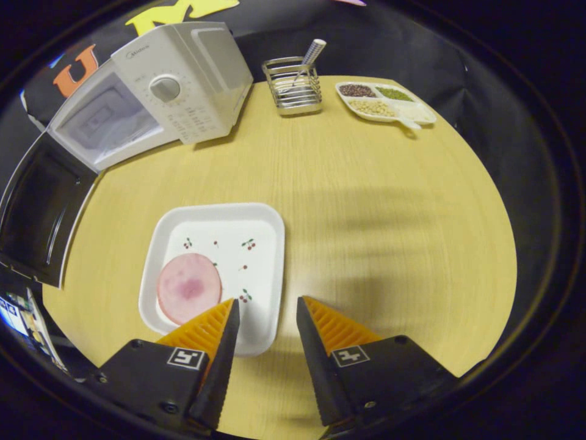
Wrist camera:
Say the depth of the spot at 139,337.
14.3 centimeters
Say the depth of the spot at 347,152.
23.8 centimeters
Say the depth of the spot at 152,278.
16.7 centimeters
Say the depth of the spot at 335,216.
19.6 centimeters
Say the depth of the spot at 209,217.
20.3 centimeters
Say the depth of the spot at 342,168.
22.5 centimeters
